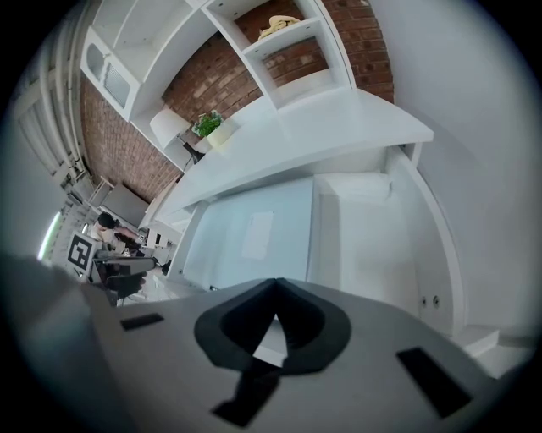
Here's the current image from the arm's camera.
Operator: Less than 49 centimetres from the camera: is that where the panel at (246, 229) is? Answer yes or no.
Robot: Yes.
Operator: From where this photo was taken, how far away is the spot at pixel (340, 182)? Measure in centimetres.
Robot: 23.0 centimetres, roughly.
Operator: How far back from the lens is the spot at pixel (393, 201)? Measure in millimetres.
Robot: The camera is 175 millimetres from the spot at pixel (393, 201).
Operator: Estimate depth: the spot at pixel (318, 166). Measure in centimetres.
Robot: Somewhere near 22.5 centimetres.
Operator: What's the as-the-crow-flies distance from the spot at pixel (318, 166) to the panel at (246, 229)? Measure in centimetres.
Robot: Around 18.3 centimetres, point to point.
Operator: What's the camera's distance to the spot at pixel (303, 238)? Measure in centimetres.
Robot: Approximately 17.6 centimetres.
